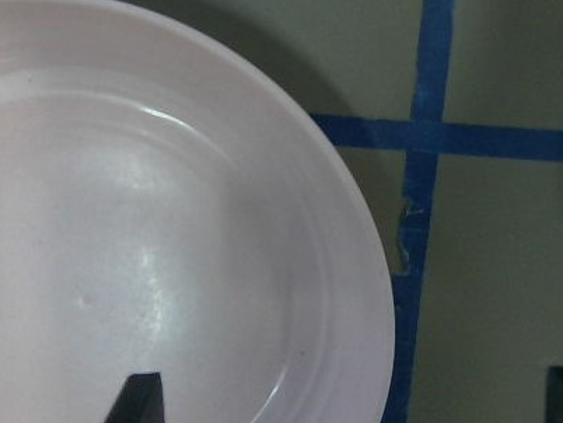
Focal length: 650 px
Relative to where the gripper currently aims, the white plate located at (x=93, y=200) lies 7.9 cm left and 3.7 cm up.
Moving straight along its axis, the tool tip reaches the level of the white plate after 5.2 cm.
